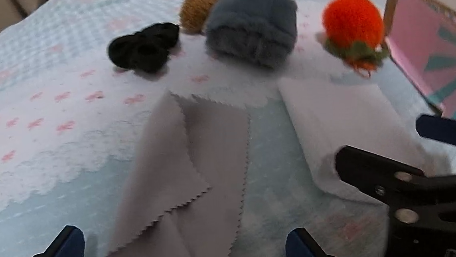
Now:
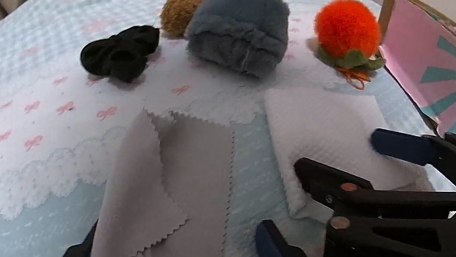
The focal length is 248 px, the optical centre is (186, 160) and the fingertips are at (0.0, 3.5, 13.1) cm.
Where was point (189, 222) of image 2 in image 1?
[211, 190]
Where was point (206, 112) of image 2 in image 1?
[224, 97]
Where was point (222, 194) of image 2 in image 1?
[239, 166]
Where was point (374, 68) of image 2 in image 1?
[380, 58]
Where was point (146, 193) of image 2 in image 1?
[171, 162]
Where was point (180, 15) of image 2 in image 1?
[198, 13]
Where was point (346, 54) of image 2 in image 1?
[351, 46]
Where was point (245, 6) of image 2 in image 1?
[257, 3]
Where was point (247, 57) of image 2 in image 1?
[261, 48]
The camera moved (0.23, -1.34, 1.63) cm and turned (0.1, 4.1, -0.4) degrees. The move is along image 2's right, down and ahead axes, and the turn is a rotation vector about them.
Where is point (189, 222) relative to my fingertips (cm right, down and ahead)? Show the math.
Same point in image 1: (211, 190)
Lens distortion: small
Without the rotation = (211, 190) rotated by (-0.1, -4.1, 0.4) degrees = (193, 190)
Disparity in y = 190 − 222 = -32 px
Pixels from centre = 190 − 160 = 30 px
Depth = (focal length × move down − pixels from centre × move ahead) ÷ disparity = (248 × (-1.34) − 30 × 1.63) ÷ (-32) = (-332.32 − 48.9) ÷ (-32) = -381.22 ÷ (-32) = 11.9 cm
Right of the camera = (x − centre x) × depth ÷ focal length = (189 − 186) × 11.9 ÷ 248 = 0.1 cm
Down from the camera = (y − centre y) × depth ÷ focal length = (222 − 160) × 11.9 ÷ 248 = 3.0 cm
From the fingertips = (right, down, depth) − fingertips = (0.1, 3.0, 11.9) − (0.0, 3.5, 13.1) = (0.1, -0.5, -1.2) cm
Between the fingers? yes
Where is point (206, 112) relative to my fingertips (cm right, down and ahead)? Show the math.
Same point in image 1: (224, 97)
Lens distortion: small
Without the rotation = (224, 97) rotated by (-0.1, -4.1, 0.4) degrees = (206, 98)
Disparity in y = 98 − 112 = -14 px
Pixels from centre = 98 − 160 = -62 px
Depth = (focal length × move down − pixels from centre × move ahead) ÷ disparity = (248 × (-1.34) − (-62) × 1.63) ÷ (-14) = (-332.32 − (-101.06)) ÷ (-14) = -231.26 ÷ (-14) = 16.5 cm
Right of the camera = (x − centre x) × depth ÷ focal length = (206 − 186) × 16.5 ÷ 248 = 1.3 cm
Down from the camera = (y − centre y) × depth ÷ focal length = (112 − 160) × 16.5 ÷ 248 = -3.2 cm
From the fingertips = (right, down, depth) − fingertips = (1.3, -3.2, 16.5) − (0.0, 3.5, 13.1) = (1.3, -6.7, 3.4) cm
Between the fingers? no
